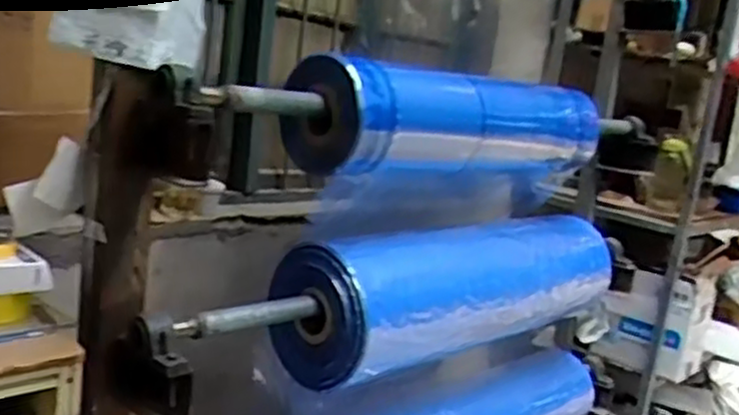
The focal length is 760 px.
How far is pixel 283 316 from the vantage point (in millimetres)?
1403

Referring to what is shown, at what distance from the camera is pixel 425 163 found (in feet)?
5.454

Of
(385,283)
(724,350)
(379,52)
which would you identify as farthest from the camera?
(724,350)

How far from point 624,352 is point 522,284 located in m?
0.837

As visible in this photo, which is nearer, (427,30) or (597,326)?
(427,30)

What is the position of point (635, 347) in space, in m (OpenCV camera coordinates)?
(0.833, 0.439, 2.365)

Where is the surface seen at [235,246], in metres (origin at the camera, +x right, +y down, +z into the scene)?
(-0.325, 0.096, 1.830)

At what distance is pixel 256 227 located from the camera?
1836 mm

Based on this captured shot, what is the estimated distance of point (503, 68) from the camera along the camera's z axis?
2.129 meters

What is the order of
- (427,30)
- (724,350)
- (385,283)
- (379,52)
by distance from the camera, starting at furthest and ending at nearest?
(724,350), (379,52), (427,30), (385,283)

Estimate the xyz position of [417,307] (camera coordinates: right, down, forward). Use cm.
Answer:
(9.3, 19.3, 145.3)

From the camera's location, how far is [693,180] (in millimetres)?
2272

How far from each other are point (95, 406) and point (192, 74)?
0.575 metres

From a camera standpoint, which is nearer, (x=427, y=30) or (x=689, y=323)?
(x=427, y=30)

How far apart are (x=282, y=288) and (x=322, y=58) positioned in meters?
0.463

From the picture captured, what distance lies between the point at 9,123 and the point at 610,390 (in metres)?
1.915

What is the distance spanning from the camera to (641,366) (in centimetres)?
238.8

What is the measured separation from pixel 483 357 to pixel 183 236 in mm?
1130

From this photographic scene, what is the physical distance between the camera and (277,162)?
200.9 centimetres

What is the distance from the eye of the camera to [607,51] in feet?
7.534

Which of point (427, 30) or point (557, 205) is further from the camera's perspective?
point (557, 205)

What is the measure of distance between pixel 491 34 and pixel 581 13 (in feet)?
1.070

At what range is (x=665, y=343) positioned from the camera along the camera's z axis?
7.825 ft
